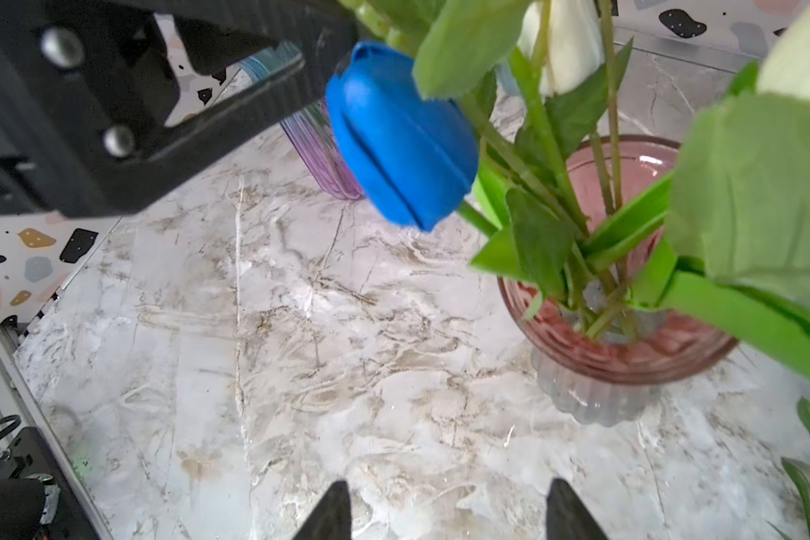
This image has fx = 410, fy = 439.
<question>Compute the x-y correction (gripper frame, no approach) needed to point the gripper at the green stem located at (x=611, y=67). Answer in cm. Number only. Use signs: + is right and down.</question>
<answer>5.5, -8.1</answer>
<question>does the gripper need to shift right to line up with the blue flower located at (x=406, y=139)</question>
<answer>No.</answer>
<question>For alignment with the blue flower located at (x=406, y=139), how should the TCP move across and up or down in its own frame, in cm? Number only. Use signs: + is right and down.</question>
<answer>-1.1, -7.0</answer>
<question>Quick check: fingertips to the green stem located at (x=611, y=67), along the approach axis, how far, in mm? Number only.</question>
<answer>94</answer>
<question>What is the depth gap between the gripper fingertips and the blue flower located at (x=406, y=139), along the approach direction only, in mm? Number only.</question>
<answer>35</answer>
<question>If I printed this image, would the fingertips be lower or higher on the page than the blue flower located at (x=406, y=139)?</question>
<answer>Lower.</answer>
